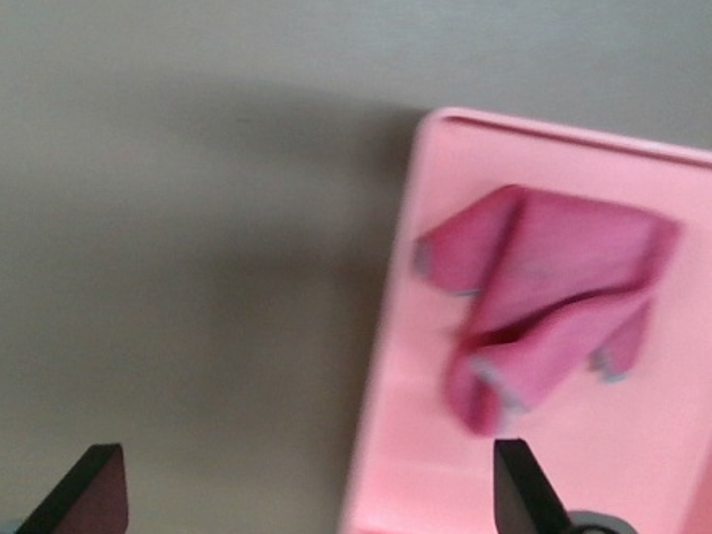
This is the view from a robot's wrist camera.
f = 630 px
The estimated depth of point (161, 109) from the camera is 15.0 inches.
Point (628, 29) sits 13.6 inches from the camera.
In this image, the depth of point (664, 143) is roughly 14.4 inches.
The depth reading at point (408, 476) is 17.5 inches.
